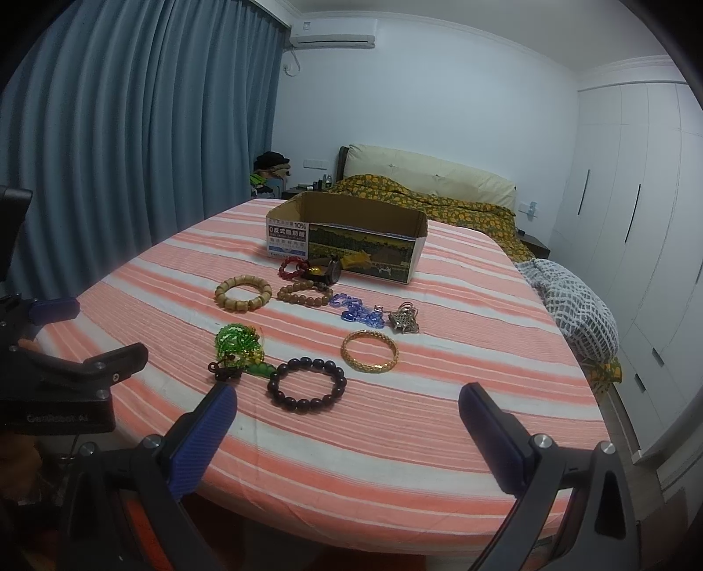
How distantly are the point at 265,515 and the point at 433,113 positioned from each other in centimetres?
282.4

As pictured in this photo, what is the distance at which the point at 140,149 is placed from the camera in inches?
37.77

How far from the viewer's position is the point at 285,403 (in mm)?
238

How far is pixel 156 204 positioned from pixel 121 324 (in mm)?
1387

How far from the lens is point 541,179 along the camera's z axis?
6.594 feet

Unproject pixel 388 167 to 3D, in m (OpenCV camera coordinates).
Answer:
(0.384, -1.247, 2.220)

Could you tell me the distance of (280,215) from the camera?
0.543 meters

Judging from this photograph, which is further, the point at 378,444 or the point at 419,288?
the point at 419,288

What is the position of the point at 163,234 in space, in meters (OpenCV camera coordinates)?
(-1.142, -0.434, 1.373)

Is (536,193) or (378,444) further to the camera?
(536,193)

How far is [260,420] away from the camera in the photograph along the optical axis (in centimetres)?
22.1

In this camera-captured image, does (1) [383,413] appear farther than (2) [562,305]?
No

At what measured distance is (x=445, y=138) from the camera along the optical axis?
2080 millimetres

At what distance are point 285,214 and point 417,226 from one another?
0.300 metres

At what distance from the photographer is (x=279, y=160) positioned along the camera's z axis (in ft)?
8.047

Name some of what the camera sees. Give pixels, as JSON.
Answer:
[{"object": "green bead necklace", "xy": [237, 343]}, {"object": "dark bead bracelet", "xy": [306, 383]}, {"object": "gold bangle", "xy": [369, 352]}]

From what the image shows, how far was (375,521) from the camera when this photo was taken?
0.506ft

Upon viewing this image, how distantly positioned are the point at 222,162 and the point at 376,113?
4.905 feet
